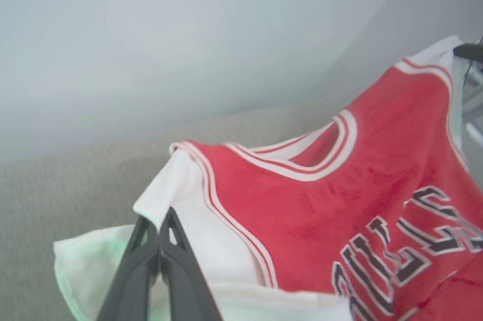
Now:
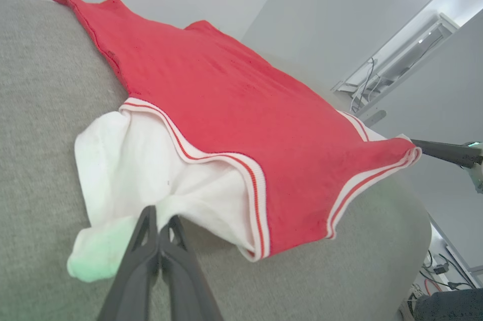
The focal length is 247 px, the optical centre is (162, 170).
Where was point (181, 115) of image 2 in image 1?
out of view
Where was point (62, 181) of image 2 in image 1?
out of view
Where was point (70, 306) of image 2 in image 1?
out of view
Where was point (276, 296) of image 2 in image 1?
out of view
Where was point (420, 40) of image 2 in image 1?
out of view
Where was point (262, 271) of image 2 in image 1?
out of view
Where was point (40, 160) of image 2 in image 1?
out of view
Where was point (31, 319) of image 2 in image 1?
out of view
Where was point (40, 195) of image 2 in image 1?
out of view
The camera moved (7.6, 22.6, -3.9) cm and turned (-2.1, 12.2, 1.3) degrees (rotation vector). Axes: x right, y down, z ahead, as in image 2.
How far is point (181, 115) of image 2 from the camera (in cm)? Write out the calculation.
Same point in image 1: out of view, so can't triangulate
Depth ≈ 22.1 cm
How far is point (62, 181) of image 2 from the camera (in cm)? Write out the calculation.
Same point in image 1: out of view, so can't triangulate
Depth ≈ 14.5 cm
